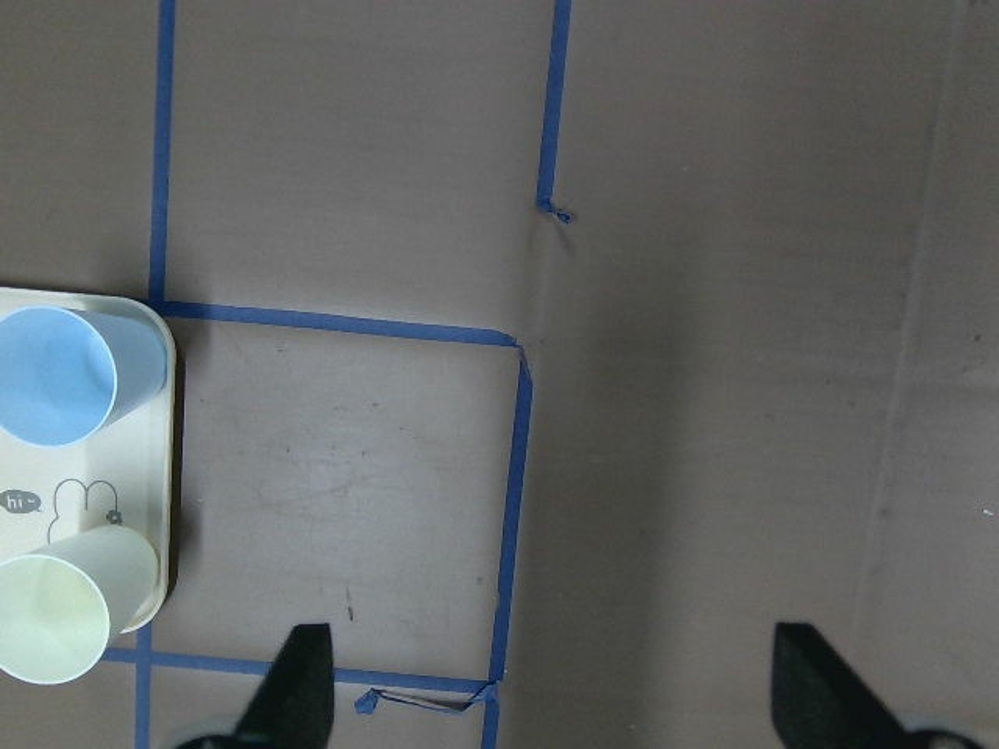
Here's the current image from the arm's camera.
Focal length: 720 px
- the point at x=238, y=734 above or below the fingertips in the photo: below
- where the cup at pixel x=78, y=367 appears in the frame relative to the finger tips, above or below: above
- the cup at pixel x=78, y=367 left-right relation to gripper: left
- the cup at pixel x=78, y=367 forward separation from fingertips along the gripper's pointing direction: 12 inches
